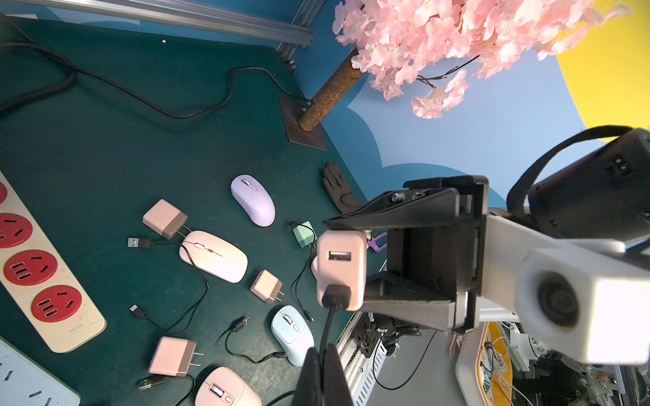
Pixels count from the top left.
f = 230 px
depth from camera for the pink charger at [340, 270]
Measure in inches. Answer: 4.9 in
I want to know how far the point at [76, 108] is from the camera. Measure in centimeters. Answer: 33.6 cm
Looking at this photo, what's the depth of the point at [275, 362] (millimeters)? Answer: 403 mm
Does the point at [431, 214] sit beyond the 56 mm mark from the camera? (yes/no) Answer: yes
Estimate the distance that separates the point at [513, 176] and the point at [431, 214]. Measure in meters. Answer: 0.629 m
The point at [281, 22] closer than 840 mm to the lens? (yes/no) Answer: yes
